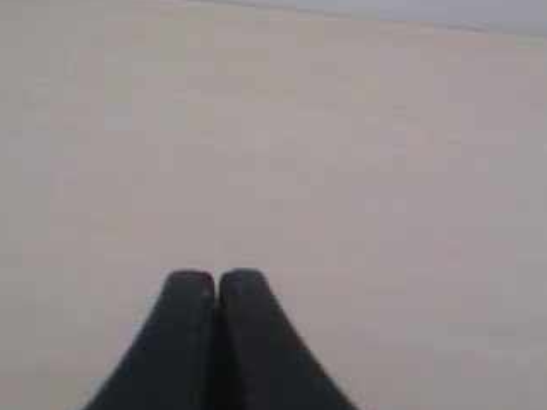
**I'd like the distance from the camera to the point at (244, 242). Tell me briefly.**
Looks like 17.6 inches.

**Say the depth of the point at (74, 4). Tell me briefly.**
26.1 inches from the camera.

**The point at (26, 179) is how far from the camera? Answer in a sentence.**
It's roughly 18.5 inches from the lens.

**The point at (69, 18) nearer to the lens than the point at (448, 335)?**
nope

